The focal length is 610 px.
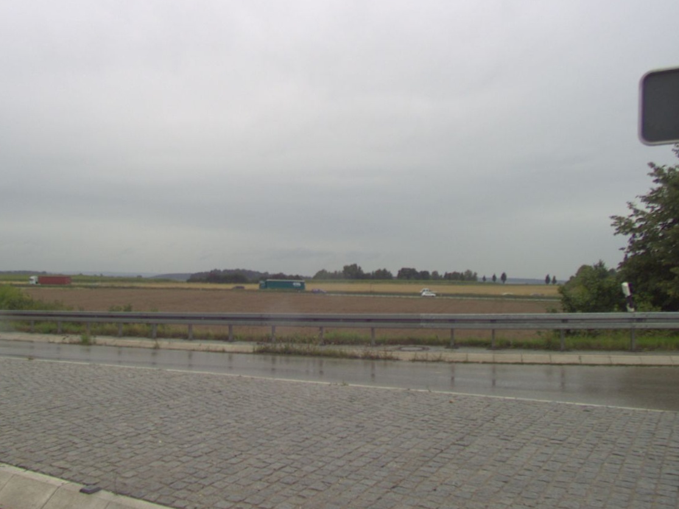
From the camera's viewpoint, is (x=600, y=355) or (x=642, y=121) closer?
(x=642, y=121)

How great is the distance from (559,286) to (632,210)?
136 inches

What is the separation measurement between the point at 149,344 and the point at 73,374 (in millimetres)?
7229

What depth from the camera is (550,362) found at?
11.8 m

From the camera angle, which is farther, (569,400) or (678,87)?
(569,400)

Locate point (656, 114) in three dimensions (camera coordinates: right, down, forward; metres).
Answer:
(1.97, -0.84, 4.11)

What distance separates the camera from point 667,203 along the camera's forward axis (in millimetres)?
17379

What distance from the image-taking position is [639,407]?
39.9 ft

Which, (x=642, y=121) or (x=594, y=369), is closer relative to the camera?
(x=642, y=121)

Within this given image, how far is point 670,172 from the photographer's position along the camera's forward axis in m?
18.4

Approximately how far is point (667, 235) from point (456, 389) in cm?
839

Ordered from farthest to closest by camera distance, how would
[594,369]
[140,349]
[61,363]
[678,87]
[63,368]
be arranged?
[140,349], [594,369], [61,363], [63,368], [678,87]

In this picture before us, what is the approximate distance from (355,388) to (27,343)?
10024 millimetres

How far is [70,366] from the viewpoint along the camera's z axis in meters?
9.36

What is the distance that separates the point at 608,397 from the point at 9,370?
35.4 feet

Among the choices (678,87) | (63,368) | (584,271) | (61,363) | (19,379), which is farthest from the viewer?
(584,271)

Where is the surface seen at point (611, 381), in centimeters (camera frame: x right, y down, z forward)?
(537, 248, 1268)

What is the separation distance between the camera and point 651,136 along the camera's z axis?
13.5 feet

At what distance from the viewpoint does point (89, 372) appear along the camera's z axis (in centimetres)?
850

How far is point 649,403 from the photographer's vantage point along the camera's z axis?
1207cm

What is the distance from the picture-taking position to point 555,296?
20.6 m

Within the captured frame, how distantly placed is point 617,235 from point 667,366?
7.59 metres

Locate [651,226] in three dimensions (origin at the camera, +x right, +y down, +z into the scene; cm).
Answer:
(824, -68, 1727)
